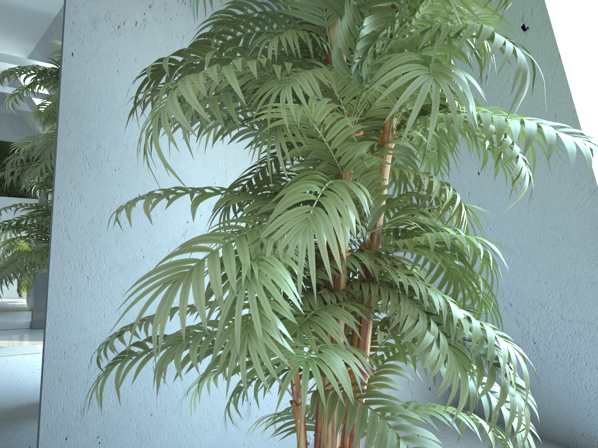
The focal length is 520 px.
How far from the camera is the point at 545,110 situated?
1.62m

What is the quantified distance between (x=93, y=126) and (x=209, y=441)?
1.30 meters

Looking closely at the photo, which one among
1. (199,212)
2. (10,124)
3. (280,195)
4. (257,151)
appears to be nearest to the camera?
(280,195)

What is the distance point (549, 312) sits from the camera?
209cm

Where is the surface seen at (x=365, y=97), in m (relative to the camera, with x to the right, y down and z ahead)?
(0.13, -0.25, 1.04)

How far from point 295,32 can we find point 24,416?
1522 millimetres

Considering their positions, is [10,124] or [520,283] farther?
[520,283]

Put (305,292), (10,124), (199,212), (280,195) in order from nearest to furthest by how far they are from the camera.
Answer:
(280,195) → (305,292) → (10,124) → (199,212)

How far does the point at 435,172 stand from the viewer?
4.53ft

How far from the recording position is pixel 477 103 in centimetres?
129

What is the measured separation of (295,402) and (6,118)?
1309 millimetres

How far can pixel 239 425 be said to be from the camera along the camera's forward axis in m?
2.17

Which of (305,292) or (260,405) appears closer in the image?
(305,292)

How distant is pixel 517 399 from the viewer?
0.89m

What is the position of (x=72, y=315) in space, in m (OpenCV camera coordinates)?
(-0.78, 0.32, 1.78)

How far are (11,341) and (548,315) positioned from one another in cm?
200

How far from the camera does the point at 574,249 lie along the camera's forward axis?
1838 mm

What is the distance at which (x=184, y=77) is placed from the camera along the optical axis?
2.57 feet

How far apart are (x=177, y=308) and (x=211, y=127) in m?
0.43

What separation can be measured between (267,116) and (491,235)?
1.49 metres

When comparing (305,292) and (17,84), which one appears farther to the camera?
(17,84)

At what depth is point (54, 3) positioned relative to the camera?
1741 mm

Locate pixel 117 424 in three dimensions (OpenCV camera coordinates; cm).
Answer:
(-66, 73, 187)
